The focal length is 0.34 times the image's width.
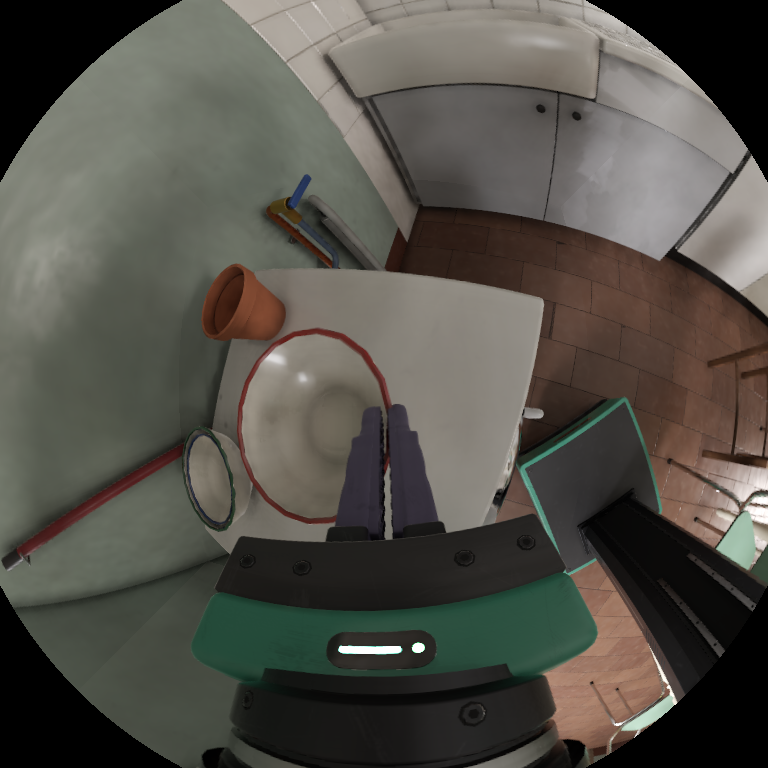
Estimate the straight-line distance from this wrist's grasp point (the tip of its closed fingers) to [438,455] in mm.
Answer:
132

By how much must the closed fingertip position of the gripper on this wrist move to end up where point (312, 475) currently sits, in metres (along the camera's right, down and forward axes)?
(-0.066, 0.062, 0.056)

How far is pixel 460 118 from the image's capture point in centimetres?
46.5

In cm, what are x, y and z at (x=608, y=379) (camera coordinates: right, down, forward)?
(84.4, -1.7, 72.8)

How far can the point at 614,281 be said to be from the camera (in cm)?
72.8

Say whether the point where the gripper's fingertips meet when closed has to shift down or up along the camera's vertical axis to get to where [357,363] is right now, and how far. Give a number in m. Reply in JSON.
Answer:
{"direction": "up", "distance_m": 0.038}

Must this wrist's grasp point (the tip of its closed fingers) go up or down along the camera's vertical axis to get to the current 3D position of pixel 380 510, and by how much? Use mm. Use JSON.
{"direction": "down", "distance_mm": 21}

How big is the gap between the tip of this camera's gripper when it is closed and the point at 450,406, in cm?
12.7

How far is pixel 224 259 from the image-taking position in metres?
0.400

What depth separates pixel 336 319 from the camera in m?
0.339

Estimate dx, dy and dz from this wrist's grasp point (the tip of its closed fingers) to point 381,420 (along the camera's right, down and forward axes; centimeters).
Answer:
(-0.2, 0.0, -1.5)

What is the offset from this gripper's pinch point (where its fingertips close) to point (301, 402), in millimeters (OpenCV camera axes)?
(-81, -3, 78)

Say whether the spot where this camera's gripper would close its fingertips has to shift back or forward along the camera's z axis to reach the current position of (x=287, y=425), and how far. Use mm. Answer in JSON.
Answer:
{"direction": "forward", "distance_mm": 74}

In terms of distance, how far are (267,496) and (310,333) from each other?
138mm

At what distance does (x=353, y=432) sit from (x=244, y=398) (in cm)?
10.4

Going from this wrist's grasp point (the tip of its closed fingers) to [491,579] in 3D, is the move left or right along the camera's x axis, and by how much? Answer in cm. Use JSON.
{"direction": "right", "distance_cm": 2.1}

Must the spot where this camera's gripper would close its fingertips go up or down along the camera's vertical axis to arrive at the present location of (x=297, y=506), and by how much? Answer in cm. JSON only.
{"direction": "down", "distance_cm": 7.8}

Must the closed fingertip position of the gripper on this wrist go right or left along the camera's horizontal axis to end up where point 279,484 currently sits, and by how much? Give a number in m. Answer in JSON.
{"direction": "left", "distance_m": 0.093}

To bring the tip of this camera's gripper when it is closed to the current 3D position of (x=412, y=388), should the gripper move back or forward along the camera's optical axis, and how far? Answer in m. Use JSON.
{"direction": "forward", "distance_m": 0.124}

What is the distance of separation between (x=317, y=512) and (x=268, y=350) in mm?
137
